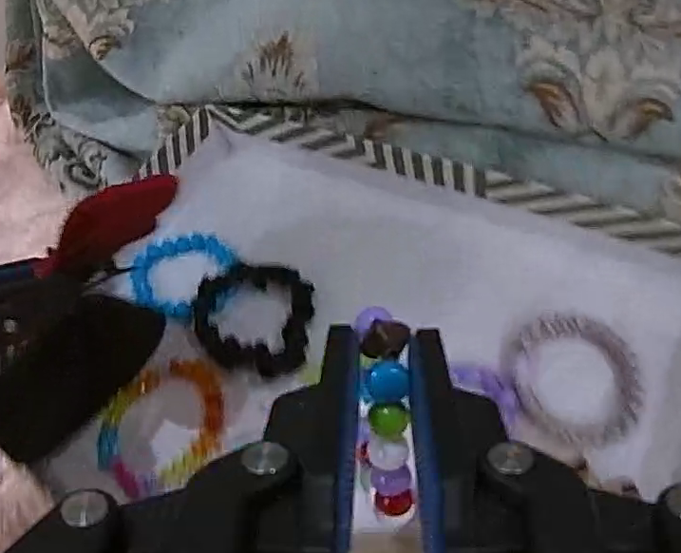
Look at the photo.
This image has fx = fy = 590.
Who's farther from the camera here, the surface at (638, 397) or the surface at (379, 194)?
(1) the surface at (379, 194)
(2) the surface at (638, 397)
1
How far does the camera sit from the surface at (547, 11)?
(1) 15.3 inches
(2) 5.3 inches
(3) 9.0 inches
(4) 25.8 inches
3
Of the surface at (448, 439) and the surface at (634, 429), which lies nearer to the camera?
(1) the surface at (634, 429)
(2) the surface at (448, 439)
2
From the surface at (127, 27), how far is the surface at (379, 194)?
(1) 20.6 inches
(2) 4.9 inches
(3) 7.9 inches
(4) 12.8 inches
3
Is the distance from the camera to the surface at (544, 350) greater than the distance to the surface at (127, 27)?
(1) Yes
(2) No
2
